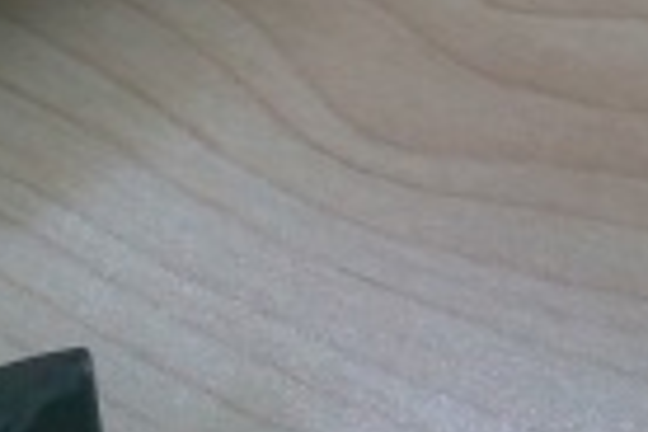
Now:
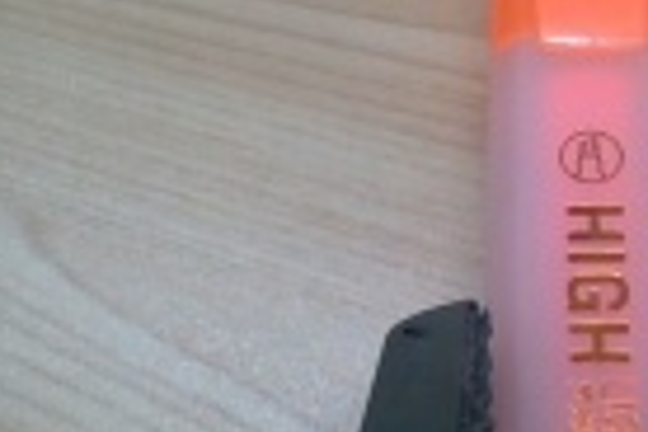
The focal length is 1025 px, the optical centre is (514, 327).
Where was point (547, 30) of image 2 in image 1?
out of view
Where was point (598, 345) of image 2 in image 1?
out of view
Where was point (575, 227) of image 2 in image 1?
out of view
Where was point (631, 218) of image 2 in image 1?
out of view
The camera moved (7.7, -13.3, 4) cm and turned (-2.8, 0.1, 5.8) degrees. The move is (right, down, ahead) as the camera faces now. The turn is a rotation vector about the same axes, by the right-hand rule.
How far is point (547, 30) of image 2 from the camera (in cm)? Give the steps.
Same point in image 1: out of view, so can't triangulate
Estimated depth ≈ 9.9 cm
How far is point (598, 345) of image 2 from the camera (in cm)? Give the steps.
Same point in image 1: out of view, so can't triangulate
Estimated depth ≈ 8.8 cm
